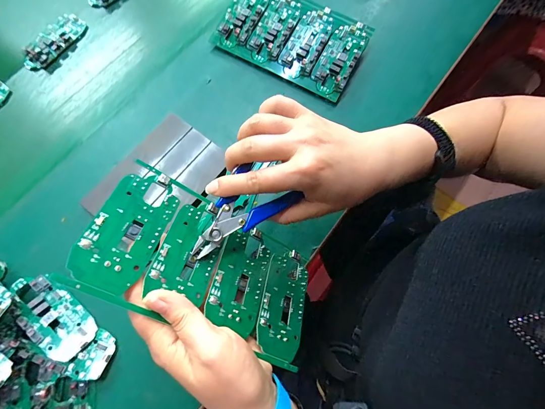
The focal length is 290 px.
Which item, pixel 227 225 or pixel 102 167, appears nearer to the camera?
pixel 227 225

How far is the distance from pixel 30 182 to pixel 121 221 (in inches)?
8.69

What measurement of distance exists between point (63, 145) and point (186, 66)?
0.181 meters

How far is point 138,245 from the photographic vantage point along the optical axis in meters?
0.210

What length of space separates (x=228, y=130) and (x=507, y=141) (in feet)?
0.971

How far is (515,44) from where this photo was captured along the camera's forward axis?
83.3 centimetres

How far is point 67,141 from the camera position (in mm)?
354

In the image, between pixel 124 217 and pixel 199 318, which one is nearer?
pixel 199 318

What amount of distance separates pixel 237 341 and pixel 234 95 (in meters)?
0.299

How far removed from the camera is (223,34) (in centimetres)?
38.7

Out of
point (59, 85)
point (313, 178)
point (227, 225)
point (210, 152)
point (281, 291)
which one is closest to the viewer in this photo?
point (313, 178)

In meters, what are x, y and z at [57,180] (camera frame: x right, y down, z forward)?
(-0.252, -0.029, 0.341)

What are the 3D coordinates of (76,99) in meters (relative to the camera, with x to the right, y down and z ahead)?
(-0.250, -0.134, 0.371)

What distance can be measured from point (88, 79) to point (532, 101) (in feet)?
1.695

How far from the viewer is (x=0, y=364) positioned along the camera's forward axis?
0.829 feet

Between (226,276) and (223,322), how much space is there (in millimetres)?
36

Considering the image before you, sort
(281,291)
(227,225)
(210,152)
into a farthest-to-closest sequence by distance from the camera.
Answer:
(210,152) → (281,291) → (227,225)

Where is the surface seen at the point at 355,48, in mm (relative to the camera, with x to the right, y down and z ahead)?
(108, -205, 382)

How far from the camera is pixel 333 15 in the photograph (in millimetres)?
387

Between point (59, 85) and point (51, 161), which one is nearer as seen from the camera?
point (51, 161)

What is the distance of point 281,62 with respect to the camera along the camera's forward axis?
1.257 feet

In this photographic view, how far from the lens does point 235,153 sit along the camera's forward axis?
0.227 metres

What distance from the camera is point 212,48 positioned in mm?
390
